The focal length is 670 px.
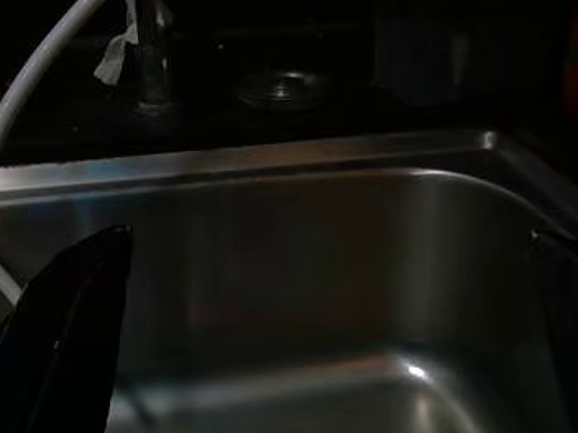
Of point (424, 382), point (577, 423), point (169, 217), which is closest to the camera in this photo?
point (577, 423)

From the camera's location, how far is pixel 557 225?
414 mm

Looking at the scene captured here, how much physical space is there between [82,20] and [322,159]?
0.197 metres

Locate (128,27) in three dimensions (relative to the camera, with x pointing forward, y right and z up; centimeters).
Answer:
(45.7, -11.2, 13.3)

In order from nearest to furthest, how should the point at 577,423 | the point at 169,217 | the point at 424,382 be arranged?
the point at 577,423 → the point at 169,217 → the point at 424,382

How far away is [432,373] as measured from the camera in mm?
530

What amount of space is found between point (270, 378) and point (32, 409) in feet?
1.573

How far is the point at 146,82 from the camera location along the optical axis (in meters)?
0.488

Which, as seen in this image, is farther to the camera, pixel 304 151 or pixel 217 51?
pixel 217 51

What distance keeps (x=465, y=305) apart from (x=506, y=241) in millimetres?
67

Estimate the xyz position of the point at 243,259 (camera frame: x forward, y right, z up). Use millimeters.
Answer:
(495, -33, -31)

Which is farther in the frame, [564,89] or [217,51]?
[217,51]

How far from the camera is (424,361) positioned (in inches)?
21.06

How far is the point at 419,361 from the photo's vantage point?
0.537 metres

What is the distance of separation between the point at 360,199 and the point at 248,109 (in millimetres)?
111

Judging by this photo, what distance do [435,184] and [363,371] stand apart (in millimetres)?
162

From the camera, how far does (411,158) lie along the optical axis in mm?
494

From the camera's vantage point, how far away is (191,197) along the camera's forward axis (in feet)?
1.534

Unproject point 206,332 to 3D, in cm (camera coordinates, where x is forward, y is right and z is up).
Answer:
(51.8, -6.3, -8.6)

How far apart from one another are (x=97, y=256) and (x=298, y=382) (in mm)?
461

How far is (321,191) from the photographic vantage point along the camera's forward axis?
1.579 ft

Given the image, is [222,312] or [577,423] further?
[222,312]

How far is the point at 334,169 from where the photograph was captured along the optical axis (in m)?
0.480
